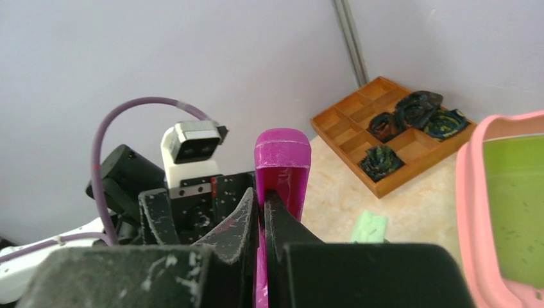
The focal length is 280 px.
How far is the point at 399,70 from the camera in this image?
779 millimetres

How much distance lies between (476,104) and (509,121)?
0.22 m

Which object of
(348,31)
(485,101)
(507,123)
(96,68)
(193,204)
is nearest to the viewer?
(193,204)

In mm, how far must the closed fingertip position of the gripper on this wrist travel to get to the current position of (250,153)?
699

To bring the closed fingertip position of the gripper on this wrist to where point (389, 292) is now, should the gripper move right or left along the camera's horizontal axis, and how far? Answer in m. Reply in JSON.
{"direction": "right", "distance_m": 0.017}

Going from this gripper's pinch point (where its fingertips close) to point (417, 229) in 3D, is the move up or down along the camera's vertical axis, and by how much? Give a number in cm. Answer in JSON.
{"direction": "down", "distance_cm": 12.5}

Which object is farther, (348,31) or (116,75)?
(348,31)

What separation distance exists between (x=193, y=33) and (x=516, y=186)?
2.415 ft

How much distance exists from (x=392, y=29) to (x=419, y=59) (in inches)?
4.10

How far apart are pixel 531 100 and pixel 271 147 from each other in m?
0.68

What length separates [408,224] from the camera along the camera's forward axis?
0.56 metres

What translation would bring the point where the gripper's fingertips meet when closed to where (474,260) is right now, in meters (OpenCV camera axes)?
(0.286, 0.126, 0.233)

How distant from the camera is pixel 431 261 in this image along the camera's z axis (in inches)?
1.32

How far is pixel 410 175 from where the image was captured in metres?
0.62

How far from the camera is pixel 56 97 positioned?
0.56 metres

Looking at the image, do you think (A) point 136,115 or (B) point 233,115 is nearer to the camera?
(A) point 136,115

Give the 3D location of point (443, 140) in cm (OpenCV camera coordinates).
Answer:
(37.8, -3.5, 60.7)

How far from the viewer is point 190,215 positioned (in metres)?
0.28

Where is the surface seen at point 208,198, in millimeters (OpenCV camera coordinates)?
(-66, 44, 285)

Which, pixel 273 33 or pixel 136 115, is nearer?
pixel 136 115

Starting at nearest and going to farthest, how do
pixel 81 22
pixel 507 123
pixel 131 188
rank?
pixel 131 188 < pixel 507 123 < pixel 81 22

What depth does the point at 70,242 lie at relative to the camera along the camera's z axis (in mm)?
376

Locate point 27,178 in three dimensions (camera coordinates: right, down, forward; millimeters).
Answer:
(-531, 49, 595)

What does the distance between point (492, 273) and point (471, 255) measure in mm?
41

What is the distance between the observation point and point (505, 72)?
0.55m

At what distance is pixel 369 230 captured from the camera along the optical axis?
1.309 feet

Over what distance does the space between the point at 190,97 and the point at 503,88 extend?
0.70 m
